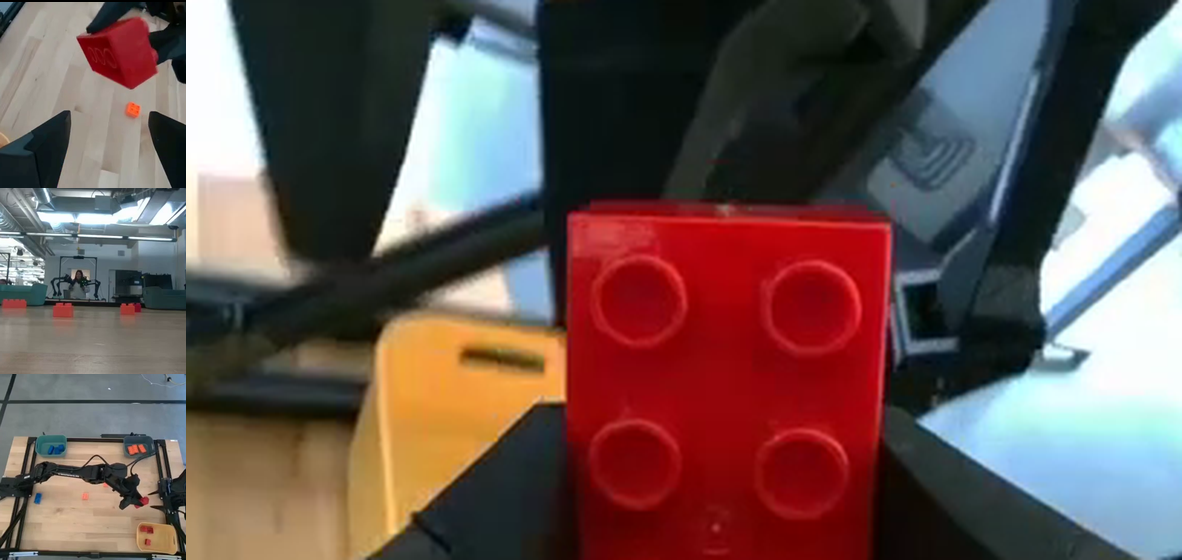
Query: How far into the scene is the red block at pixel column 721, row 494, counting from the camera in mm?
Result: 96 millimetres.
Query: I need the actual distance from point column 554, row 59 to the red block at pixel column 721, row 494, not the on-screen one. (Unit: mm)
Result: 116 millimetres.
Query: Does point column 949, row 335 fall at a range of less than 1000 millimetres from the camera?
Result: Yes.
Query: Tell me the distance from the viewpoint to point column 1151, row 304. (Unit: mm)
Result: 3320 millimetres.
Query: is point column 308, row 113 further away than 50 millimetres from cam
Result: Yes.
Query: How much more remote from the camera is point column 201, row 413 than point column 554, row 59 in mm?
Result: 230 millimetres.
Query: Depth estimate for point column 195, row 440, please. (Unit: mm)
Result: 406 millimetres.
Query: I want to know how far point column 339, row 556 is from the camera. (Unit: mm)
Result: 408 millimetres.
